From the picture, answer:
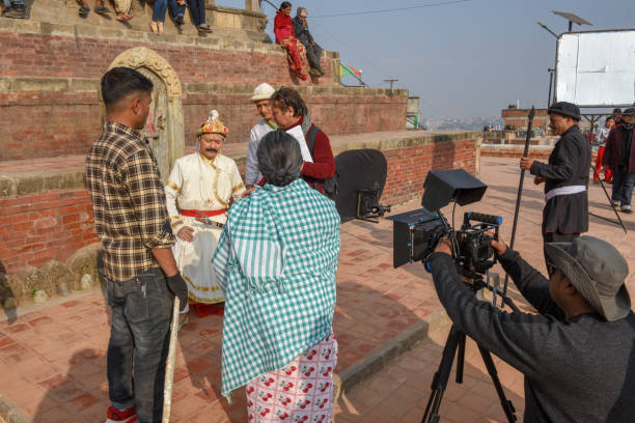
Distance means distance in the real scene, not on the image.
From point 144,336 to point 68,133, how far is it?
5.77 metres

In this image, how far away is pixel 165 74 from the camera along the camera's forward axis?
17.2 feet

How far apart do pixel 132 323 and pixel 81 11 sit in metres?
8.78

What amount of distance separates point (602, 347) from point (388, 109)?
12.3 metres

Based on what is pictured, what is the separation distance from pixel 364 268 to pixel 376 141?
11.9 ft

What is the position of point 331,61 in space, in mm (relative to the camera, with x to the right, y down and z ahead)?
(399, -4267, 13383)

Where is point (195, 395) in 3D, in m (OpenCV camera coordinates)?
(-0.80, 1.21, 3.10)

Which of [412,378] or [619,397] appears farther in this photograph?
[412,378]

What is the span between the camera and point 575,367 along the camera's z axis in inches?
59.2

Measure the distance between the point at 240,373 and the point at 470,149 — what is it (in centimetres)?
1071

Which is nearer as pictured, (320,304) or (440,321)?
(320,304)

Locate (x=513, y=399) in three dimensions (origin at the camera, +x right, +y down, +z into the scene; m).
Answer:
(1.33, 1.28, 3.21)

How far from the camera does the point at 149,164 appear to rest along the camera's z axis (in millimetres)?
2285

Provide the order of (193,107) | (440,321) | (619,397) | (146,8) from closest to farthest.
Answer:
(619,397) → (440,321) → (193,107) → (146,8)

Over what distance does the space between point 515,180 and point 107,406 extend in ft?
41.6

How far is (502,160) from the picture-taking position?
20.1m

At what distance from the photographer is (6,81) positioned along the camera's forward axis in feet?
20.7

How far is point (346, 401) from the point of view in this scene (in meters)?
3.17

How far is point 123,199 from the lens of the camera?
90.6 inches

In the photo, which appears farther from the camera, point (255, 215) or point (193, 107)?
point (193, 107)

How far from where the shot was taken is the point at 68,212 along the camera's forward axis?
476 centimetres

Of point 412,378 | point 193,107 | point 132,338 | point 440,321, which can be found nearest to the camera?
point 132,338

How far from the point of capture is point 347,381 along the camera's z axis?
127 inches
